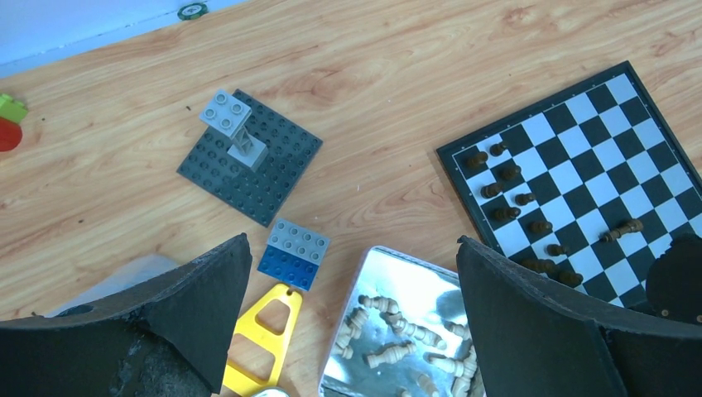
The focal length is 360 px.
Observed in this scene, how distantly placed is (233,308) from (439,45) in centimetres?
47.6

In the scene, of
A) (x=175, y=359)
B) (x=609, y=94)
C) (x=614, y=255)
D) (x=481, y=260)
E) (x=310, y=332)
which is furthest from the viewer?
(x=609, y=94)

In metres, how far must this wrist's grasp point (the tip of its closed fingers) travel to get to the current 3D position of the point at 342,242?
0.292

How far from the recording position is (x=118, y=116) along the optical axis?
436mm

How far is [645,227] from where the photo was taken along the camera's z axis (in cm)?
45.9

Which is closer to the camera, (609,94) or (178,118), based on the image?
(178,118)

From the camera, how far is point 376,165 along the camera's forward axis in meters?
0.459

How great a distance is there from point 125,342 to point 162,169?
41.7cm

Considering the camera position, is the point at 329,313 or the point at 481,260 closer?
the point at 481,260

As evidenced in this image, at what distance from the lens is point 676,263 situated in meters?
0.231

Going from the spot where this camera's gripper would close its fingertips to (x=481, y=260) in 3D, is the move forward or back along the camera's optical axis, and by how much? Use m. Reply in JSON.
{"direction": "back", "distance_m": 0.028}

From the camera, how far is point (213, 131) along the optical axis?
1.436 feet

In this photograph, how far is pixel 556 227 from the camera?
1.467ft

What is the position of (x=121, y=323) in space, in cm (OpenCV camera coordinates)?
(-4.4, 2.3, 6.6)

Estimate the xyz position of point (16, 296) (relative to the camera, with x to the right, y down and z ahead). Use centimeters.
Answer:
(-37.8, 10.5, 39.3)

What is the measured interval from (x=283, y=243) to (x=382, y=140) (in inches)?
7.26

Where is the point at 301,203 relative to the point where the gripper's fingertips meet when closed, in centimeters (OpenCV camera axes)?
(-6.7, -1.5, 29.2)

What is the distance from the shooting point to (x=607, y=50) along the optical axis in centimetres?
52.3

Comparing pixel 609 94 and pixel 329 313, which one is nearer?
pixel 329 313

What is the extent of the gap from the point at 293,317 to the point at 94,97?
0.363 metres

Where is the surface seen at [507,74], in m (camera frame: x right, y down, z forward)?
(0.211, -0.178, 0.499)

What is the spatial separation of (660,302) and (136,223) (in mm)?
497

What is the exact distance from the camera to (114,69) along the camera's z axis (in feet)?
1.460

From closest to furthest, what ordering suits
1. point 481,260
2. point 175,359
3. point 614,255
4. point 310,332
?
point 175,359 → point 481,260 → point 310,332 → point 614,255

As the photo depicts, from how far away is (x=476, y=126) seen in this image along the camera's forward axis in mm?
482

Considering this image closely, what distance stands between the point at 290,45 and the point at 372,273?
31.6 cm

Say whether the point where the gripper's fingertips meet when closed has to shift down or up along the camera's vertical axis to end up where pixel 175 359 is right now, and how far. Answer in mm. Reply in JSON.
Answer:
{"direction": "down", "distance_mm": 21}
